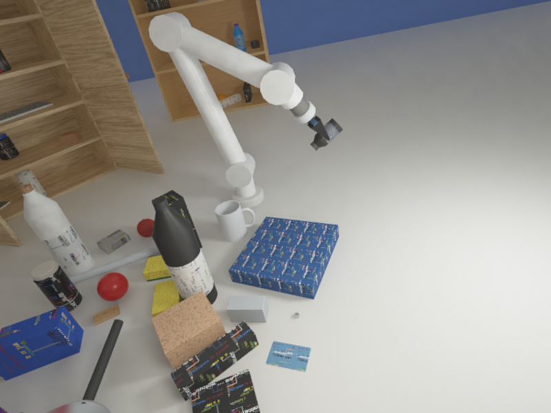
The distance between the lens and the box at (187, 328) is 71.4cm.
The distance between the lens and the bottle at (331, 133) is 104.8cm.
The distance between the lens and point (246, 111) is 217.3cm.
The distance between the lens and point (25, 345) is 73.7cm.
The distance between the lens and point (293, 215) is 111.3cm.
The distance between the lens and point (258, 230) is 100.1cm.
The camera is separated from point (24, 341) by 73.0cm.
The photo places point (69, 341) at a depth of 77.0cm.
